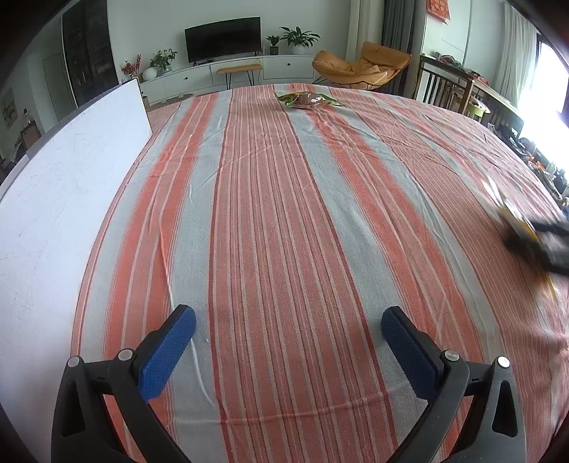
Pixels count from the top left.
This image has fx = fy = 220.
The spot at pixel x=365, y=130 lies at roughly 245 millimetres from the camera.
From the spot at pixel x=153, y=219 to the spot at pixel x=354, y=216 it is 156 millimetres.
Measured point to point, the spot at pixel x=219, y=213 and the spot at pixel x=199, y=315 are 76 millimetres apart.
Going straight from the spot at pixel x=282, y=167 to the spot at pixel x=171, y=276 covers 130 millimetres.
